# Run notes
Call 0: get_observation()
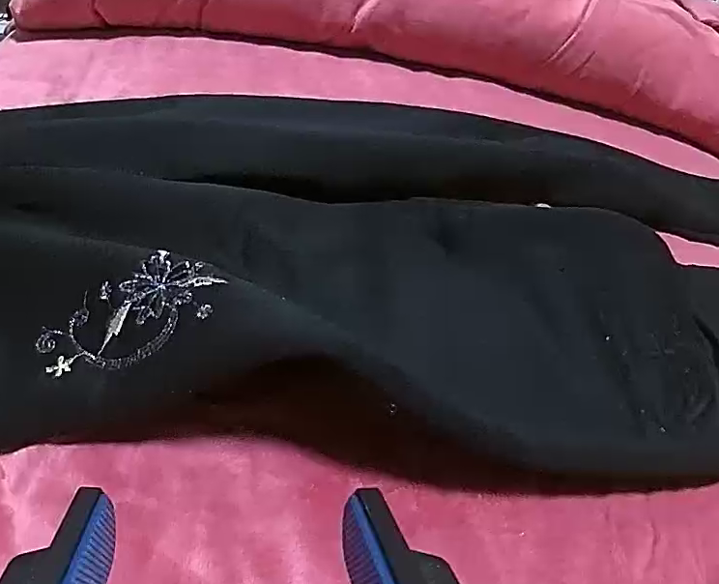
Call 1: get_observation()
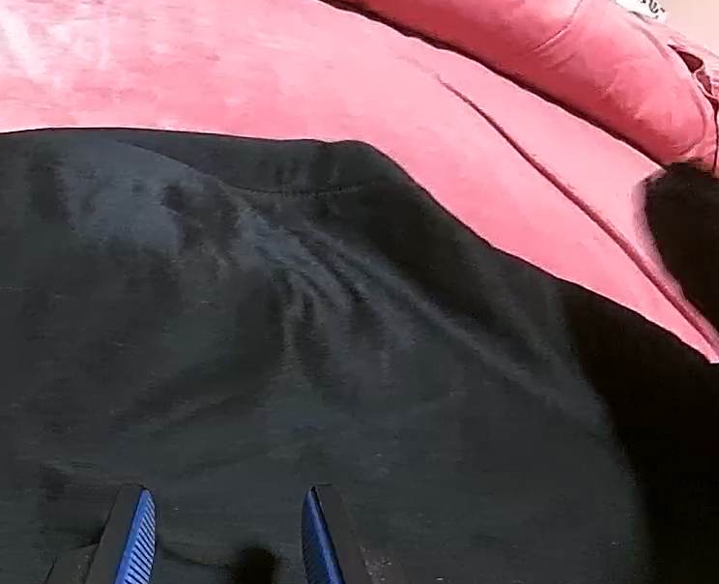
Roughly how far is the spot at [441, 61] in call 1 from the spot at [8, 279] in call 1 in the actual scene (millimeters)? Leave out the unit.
612

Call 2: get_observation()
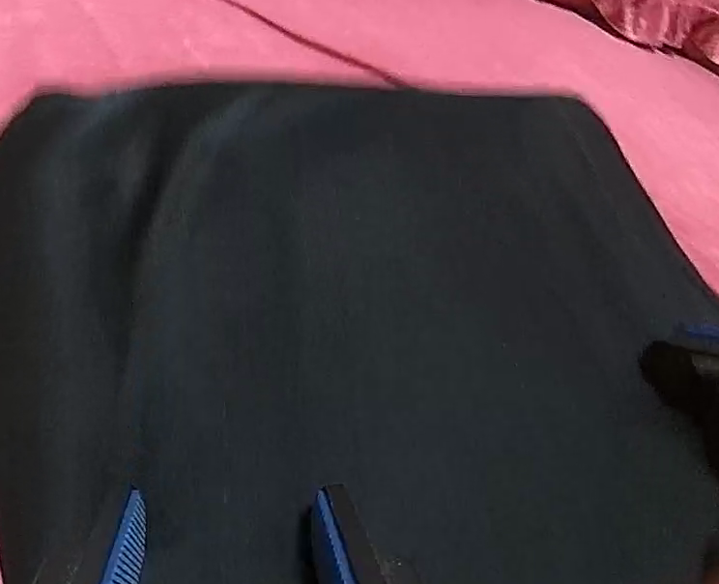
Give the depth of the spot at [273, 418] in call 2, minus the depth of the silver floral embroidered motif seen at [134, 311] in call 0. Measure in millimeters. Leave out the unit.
-110

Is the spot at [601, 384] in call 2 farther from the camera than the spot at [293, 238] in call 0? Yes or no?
no

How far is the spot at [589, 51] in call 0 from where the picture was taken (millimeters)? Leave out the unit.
720

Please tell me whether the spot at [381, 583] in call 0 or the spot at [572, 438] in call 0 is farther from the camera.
spot at [572, 438] in call 0

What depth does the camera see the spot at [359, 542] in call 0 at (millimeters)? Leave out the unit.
102

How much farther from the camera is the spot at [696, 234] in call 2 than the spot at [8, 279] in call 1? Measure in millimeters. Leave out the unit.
261

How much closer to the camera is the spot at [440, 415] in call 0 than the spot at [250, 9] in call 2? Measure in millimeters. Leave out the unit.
208

